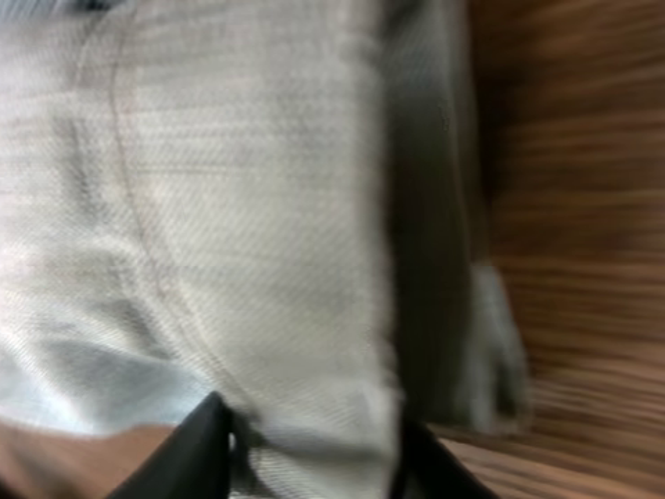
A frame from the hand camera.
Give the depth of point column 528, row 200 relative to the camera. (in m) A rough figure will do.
0.06 metres
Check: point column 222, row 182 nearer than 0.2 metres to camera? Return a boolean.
True
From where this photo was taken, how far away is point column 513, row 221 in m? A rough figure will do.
0.07 metres
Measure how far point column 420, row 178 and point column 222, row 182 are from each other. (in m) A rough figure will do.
0.03 metres
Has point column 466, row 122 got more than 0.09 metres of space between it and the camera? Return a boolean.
False
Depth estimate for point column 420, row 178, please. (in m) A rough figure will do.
0.07 metres
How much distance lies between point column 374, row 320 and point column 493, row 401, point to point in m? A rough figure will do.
0.03 metres
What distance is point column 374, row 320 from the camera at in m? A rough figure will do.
0.07 metres
